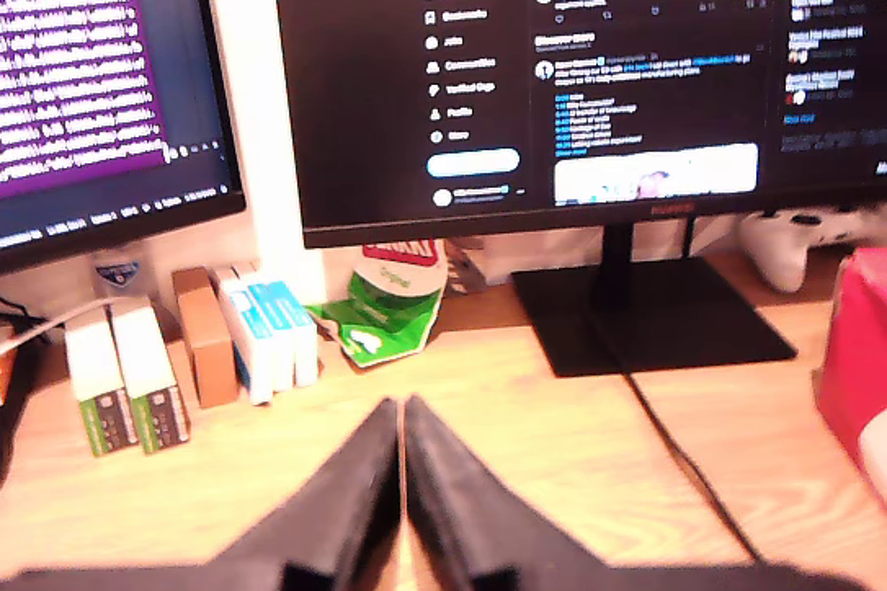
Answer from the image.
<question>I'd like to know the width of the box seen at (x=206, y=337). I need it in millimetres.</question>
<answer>about 31 millimetres</answer>
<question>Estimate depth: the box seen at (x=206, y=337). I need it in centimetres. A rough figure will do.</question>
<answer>about 56 centimetres</answer>
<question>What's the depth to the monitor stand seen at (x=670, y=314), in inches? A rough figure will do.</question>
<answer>about 25 inches</answer>
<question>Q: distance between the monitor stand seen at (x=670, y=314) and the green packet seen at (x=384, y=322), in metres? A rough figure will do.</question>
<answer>about 0.25 metres</answer>
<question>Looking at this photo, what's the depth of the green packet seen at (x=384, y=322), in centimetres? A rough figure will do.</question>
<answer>about 65 centimetres</answer>
